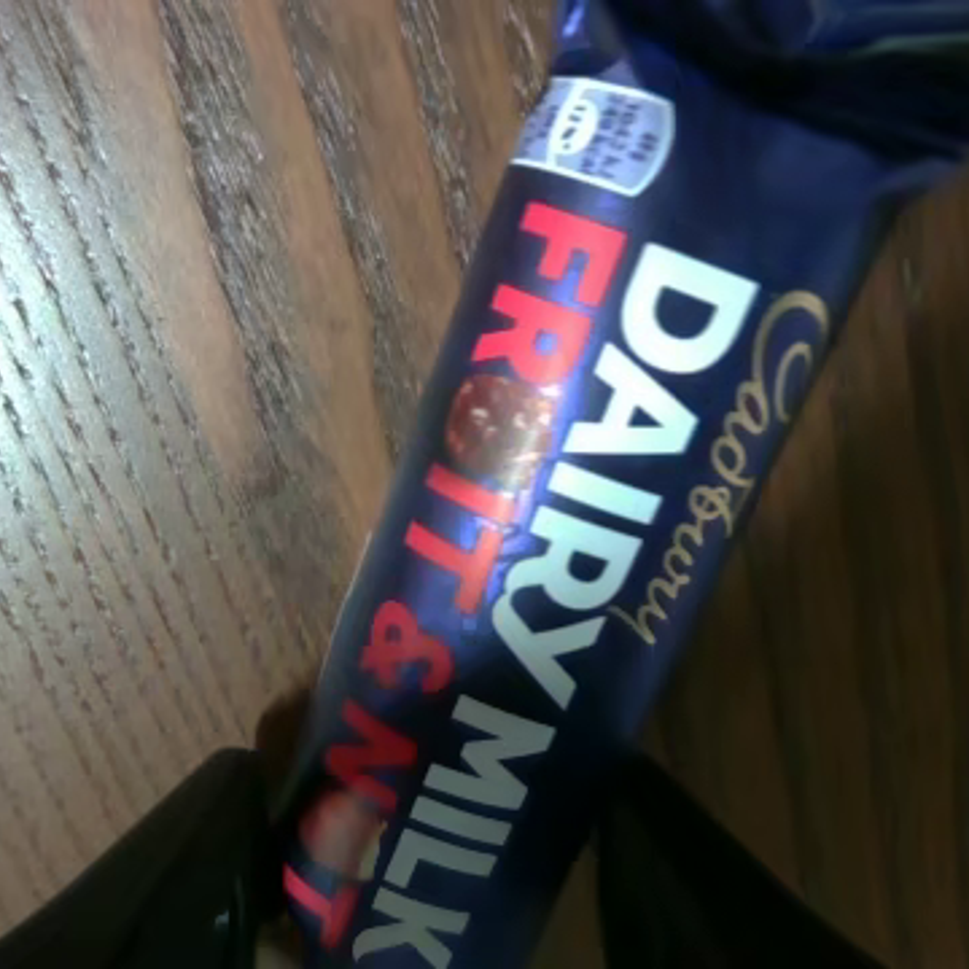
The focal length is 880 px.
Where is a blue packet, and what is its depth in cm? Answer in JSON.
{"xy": [720, 165], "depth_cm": 7.0}
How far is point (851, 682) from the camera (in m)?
0.098
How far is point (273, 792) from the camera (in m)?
0.101
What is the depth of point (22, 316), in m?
0.086
